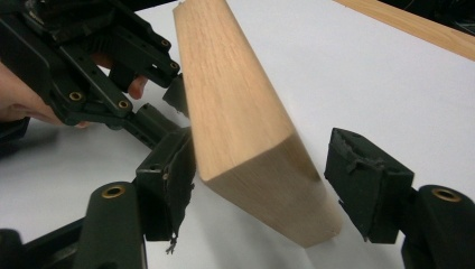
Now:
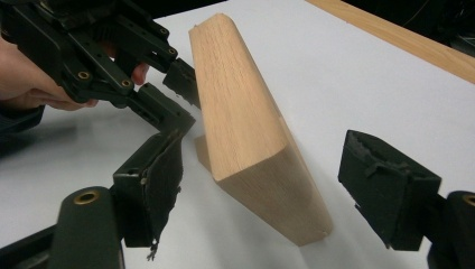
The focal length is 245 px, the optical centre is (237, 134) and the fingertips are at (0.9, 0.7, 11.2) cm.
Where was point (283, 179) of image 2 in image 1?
[290, 175]
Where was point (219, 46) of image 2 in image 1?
[206, 22]
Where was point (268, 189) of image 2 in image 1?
[271, 189]
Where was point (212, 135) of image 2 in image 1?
[198, 124]
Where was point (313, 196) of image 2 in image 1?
[321, 194]
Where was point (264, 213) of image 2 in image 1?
[266, 216]
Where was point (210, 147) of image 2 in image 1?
[195, 140]
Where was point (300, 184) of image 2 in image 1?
[309, 180]
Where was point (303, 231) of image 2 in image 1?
[308, 232]
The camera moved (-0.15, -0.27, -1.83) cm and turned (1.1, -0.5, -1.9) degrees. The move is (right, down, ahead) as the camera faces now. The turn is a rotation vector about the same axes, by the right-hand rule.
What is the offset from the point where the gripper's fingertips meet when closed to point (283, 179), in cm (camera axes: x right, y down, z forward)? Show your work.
Same point in image 1: (290, 175)
Lens distortion: small
Corrected for the turn = (290, 175) rotated by (-1.1, 0.5, 1.9) degrees = (291, 182)
Shift in x = 291 - 283 = 8 px, too small to triangulate
Estimated depth: about 9.3 cm
Right of the camera = (x - centre x) * depth / focal length = (283 - 237) * 9.3 / 245 = 1.7 cm
Down from the camera = (y - centre y) * depth / focal length = (179 - 134) * 9.3 / 245 = 1.7 cm
From the fingertips = (right, down, depth) - fingertips = (1.7, 1.7, 9.3) - (0.9, 0.7, 11.2) = (0.8, 1.0, -1.9) cm
Is that point where the fingertips would close? yes
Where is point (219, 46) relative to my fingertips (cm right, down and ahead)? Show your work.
Same point in image 1: (206, 22)
Lens distortion: small
Corrected for the turn = (206, 22) rotated by (-1.1, 0.5, 1.9) degrees = (212, 27)
Shift in y = 27 - 46 = -19 px
Pixels from centre = 27 - 134 = -107 px
Depth = (focal length * move down - pixels from centre * move ahead) / shift = (245 * (-0.27) - (-107) * (-1.83)) / (-19) = (-66.15 - 195.81) / (-19) = -261.96 / (-19) = 13.8 cm
Right of the camera = (x - centre x) * depth / focal length = (219 - 237) * 13.8 / 245 = -1.0 cm
Down from the camera = (y - centre y) * depth / focal length = (46 - 134) * 13.8 / 245 = -5.0 cm
From the fingertips = (right, down, depth) - fingertips = (-1.0, -5.0, 13.8) - (0.9, 0.7, 11.2) = (-1.9, -5.7, 2.6) cm
Is that point where the fingertips would close? no
